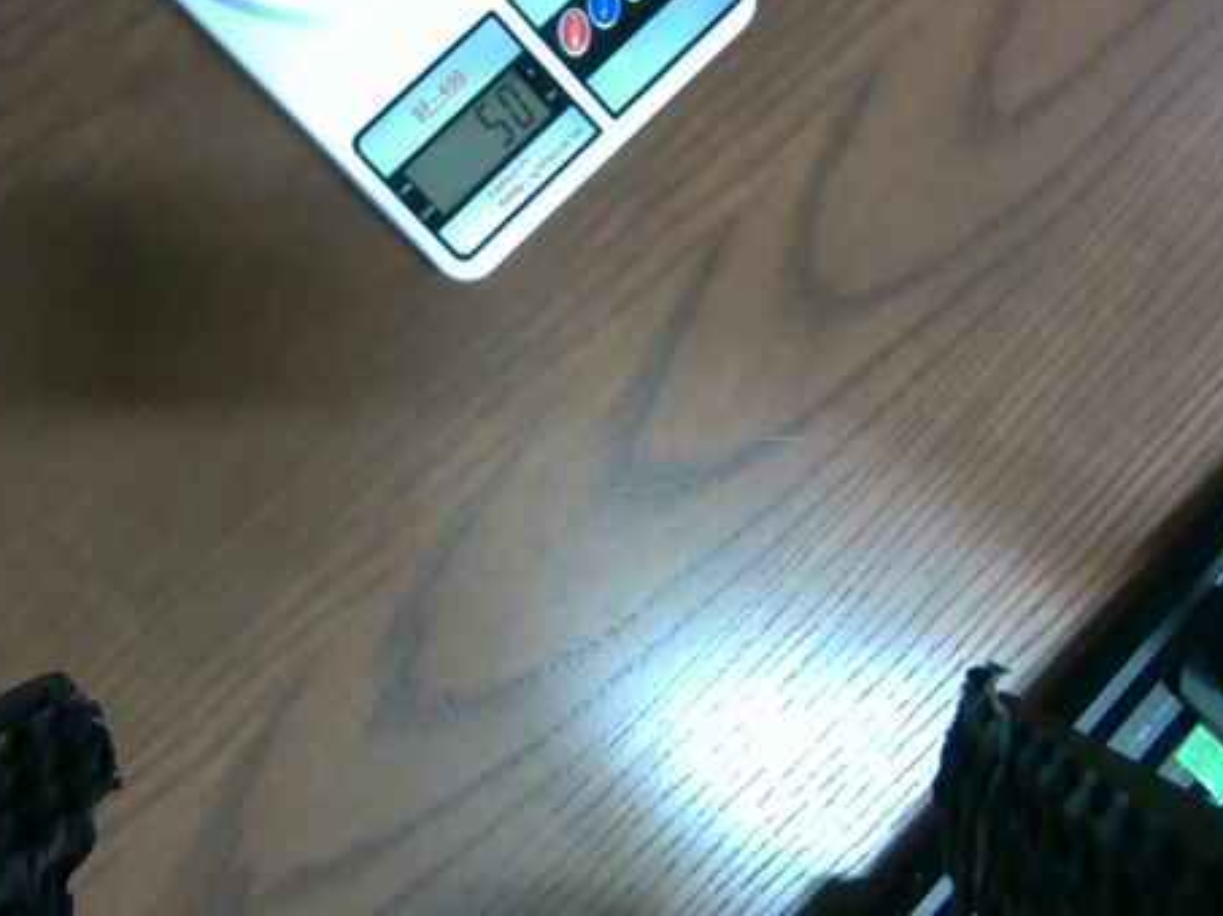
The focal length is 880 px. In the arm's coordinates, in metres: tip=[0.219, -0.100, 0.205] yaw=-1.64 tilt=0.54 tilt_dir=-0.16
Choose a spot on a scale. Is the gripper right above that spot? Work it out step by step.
Scale: pixel (473, 63)
Going straight down, the gripper lands at: (492, 577)
Error right in the picture ≈ -0.010 m
Error up in the picture ≈ 0.174 m
Picture right, in the arm's axes = (cos(yaw), sin(yaw)) = (cos(-1.64), sin(-1.64)) = (-0.069, -0.998)
Picture up, in the arm's axes = (-sin(yaw), cos(yaw)) = (0.998, -0.069)
Move = error right × picture right + error up × picture up = -0.010 × (-0.069, -0.998) + 0.174 × (0.998, -0.069) = (0.174, -0.002) m
Target = tip + move = (0.219, -0.100) + (0.174, -0.002) = (0.393, -0.102) m
Length of the move = √(0.174² + (-0.002)²) = 0.174 m
Lined up (within 0.02 m)? 0.174 ≥ 0.02, so no
